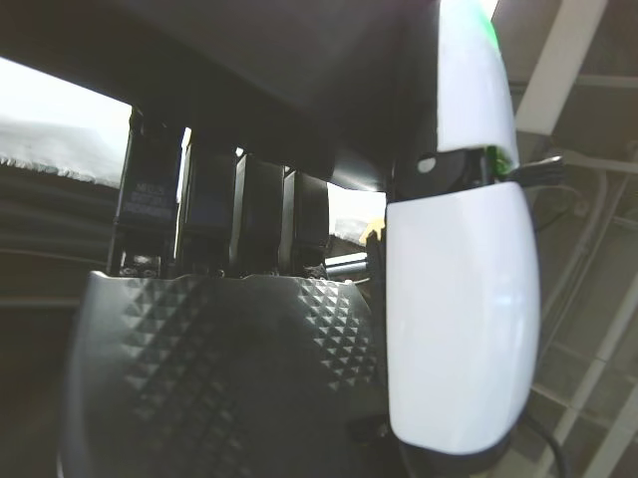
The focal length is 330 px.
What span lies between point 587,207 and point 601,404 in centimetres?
125.6

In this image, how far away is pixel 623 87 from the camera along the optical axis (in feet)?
6.165

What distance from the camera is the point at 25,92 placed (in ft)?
0.855

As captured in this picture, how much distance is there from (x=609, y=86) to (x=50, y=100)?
2.651 m

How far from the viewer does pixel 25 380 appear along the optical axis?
1.376 feet

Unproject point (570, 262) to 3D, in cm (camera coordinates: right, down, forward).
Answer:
(161.9, -0.3, 219.1)

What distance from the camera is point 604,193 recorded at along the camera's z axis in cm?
208.2

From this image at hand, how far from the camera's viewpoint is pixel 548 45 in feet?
5.830

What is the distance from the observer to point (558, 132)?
1.966 meters

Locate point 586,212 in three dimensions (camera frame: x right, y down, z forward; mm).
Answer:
(1708, -334, 2159)

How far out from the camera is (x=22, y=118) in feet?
0.883

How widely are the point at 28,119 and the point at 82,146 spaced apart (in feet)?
0.146

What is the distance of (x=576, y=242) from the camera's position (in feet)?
7.156

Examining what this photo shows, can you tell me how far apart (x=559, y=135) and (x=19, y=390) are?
8.381 feet

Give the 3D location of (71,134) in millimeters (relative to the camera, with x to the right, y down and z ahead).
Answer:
(-239, -119, 299)

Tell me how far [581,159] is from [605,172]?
18.5 centimetres

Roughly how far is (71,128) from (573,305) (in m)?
2.837

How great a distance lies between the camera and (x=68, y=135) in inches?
11.74
